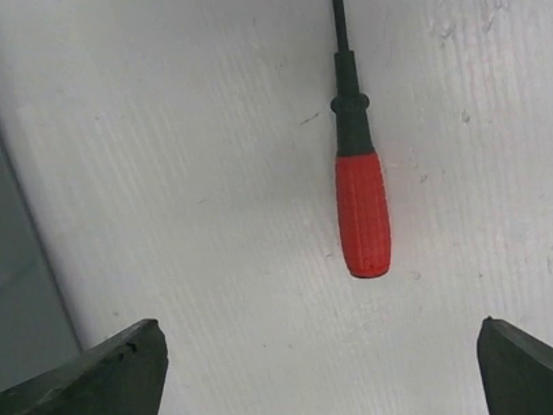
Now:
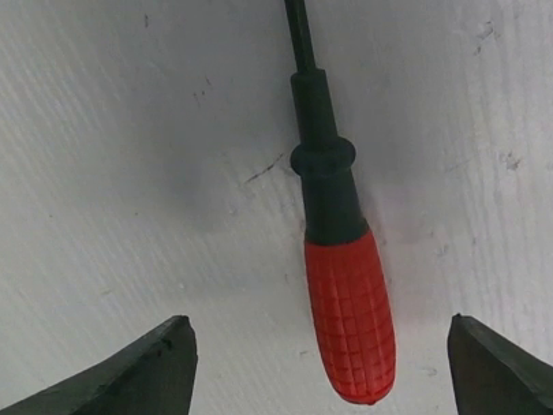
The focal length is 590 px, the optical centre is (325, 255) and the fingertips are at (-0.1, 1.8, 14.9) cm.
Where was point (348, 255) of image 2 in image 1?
[362, 163]
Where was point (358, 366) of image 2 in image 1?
[365, 244]
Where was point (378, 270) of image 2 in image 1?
[382, 183]
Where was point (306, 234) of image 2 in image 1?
[337, 151]
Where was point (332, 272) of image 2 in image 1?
[351, 174]
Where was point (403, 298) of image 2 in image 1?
[398, 212]
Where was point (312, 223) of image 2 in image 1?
[340, 144]
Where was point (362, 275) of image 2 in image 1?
[371, 178]
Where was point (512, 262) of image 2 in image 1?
[469, 189]
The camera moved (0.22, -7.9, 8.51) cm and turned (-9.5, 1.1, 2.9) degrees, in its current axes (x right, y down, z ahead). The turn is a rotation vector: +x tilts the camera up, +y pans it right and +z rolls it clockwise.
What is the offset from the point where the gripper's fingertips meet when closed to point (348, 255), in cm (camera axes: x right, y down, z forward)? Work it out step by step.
Match in image 1: (362, 163)
Lens distortion: small
Corrected for the turn = (362, 163) rotated by (9.5, -1.1, -2.9) degrees = (344, 58)
Disparity in y = 58 − 255 = -197 px
Pixels from centre = 58 − 255 = -197 px
Depth = (focal length × move down − pixels from centre × move ahead) ÷ disparity = (590 × (-7.9) − (-197) × 8.51) ÷ (-197) = (-4661 − (-1676.47)) ÷ (-197) = -2984.53 ÷ (-197) = 15.1 cm
Right of the camera = (x − centre x) × depth ÷ focal length = (348 − 325) × 15.1 ÷ 590 = 0.6 cm
Down from the camera = (y − centre y) × depth ÷ focal length = (255 − 255) × 15.1 ÷ 590 = 0.0 cm
Offset = (right, down, depth) − fingertips = (0.6, 0.0, 15.1) − (-0.1, 1.8, 14.9) = (0.7, -1.8, 0.2) cm
Between the fingers? maybe
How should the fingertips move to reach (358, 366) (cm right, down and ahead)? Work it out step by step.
Match in image 1: (365, 244)
Lens distortion: small
Corrected for the turn = (365, 244) rotated by (9.5, -1.1, -2.9) degrees = (351, 143)
Disparity in y = 143 − 366 = -223 px
Pixels from centre = 143 − 255 = -112 px
Depth = (focal length × move down − pixels from centre × move ahead) ÷ disparity = (590 × (-7.9) − (-112) × 8.51) ÷ (-223) = (-4661 − (-953.12)) ÷ (-223) = -3707.88 ÷ (-223) = 16.6 cm
Right of the camera = (x − centre x) × depth ÷ focal length = (358 − 325) × 16.6 ÷ 590 = 0.9 cm
Down from the camera = (y − centre y) × depth ÷ focal length = (366 − 255) × 16.6 ÷ 590 = 3.1 cm
Offset = (right, down, depth) − fingertips = (0.9, 3.1, 16.6) − (-0.1, 1.8, 14.9) = (1.0, 1.3, 1.7) cm
Between the fingers? no
